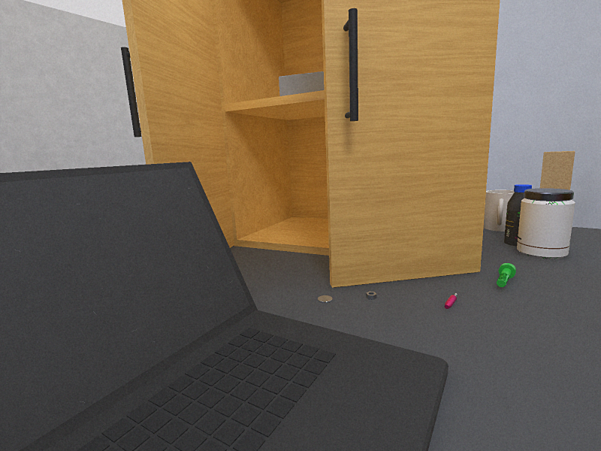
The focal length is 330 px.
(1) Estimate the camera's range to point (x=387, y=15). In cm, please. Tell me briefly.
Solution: Somewhere near 44.1 cm.
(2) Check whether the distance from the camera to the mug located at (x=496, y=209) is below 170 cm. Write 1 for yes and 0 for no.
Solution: 1
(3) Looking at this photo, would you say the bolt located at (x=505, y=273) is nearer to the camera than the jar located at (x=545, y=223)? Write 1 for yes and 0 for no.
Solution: 1
